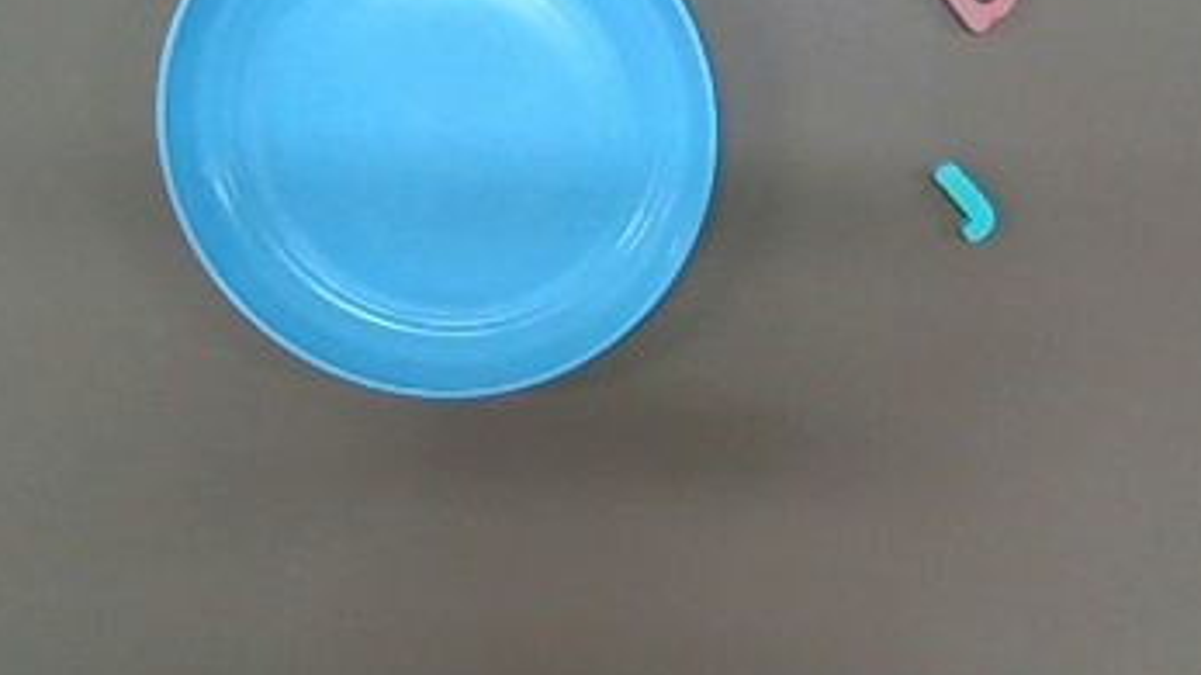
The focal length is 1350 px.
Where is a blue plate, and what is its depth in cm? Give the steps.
Pixel: (441, 91)
Edge pixels: (160, 124), (714, 124)
Size in the image = 714 - 160 = 554 px
Physical size ≈ 19.6 cm
Distance from the camera = focal length × physical size / size in the image = 1350 × 19.6 / 554 = 47.8 cm
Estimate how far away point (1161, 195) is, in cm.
52.6
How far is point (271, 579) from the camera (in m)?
0.546
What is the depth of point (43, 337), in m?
0.515
